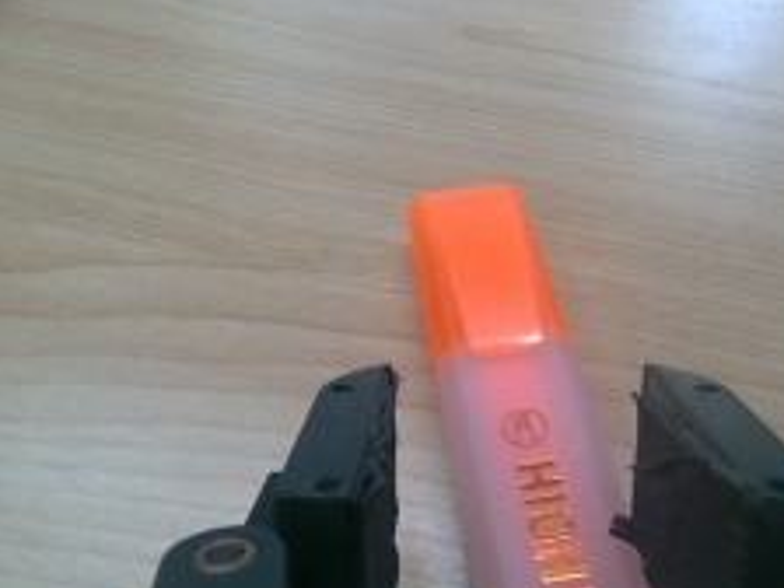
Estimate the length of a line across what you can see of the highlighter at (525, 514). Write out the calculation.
True span ≈ 1.9 cm
Endpoints: (462, 535), (612, 486)
Apparent span = √((612 − 462)² + (535 − 486)²) = 158 px
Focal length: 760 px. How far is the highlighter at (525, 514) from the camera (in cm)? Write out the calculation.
Depth = focal length × true span ÷ apparent span = 760 × 1.9 ÷ 158 = 9.1 cm
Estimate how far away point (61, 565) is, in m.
0.123
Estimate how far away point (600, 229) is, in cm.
16.2
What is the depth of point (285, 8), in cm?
21.3
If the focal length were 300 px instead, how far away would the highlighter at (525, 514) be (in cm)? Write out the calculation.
Depth = focal length × true span ÷ apparent span = 300 × 1.9 ÷ 158 = 3.6 cm
